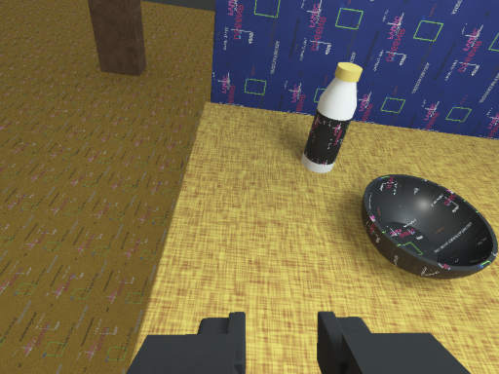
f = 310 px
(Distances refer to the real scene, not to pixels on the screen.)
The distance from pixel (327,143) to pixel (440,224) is 17.0cm.
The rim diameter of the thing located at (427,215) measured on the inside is 13.0cm.
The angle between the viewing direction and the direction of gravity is 49 deg.
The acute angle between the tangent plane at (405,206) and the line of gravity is 39 deg.
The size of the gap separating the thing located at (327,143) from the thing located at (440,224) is 7.7cm.
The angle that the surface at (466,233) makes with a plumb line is 26 deg.
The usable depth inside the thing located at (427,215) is 5.1cm.
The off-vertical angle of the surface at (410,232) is 89 deg.
